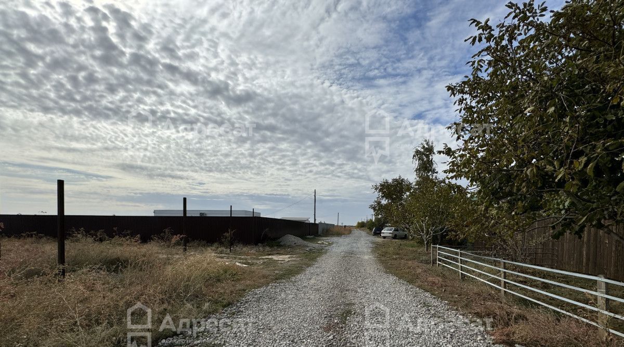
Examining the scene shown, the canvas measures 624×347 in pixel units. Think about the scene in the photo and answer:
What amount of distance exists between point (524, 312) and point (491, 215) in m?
1.85

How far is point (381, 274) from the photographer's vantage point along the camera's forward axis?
424 inches

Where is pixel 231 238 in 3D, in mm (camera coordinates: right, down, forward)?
(-5386, 4312, 20984)

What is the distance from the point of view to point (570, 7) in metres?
4.10

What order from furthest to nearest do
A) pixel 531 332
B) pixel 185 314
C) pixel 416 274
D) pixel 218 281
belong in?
pixel 416 274
pixel 218 281
pixel 185 314
pixel 531 332

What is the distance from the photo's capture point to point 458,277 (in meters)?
9.86

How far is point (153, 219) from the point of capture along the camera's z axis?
22.5 meters

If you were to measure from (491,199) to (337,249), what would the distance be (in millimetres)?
16804

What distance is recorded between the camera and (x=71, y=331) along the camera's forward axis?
15.9 ft

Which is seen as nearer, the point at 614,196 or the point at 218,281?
the point at 614,196

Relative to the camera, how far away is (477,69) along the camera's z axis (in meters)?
5.58

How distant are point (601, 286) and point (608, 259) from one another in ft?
28.8

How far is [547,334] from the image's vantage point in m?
4.53

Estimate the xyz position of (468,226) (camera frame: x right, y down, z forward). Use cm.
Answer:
(348, 118, 698)

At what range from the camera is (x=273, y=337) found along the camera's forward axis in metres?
4.84

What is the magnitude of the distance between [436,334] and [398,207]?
1707 centimetres

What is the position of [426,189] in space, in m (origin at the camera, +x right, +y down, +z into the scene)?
(6.00, 0.83, 16.48)

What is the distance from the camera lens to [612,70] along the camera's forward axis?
3066mm

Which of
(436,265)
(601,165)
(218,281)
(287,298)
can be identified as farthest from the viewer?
(436,265)

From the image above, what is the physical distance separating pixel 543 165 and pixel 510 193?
2.62 ft

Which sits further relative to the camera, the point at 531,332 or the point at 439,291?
the point at 439,291

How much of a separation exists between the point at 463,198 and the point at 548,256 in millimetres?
10679

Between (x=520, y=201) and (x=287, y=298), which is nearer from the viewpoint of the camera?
(x=520, y=201)
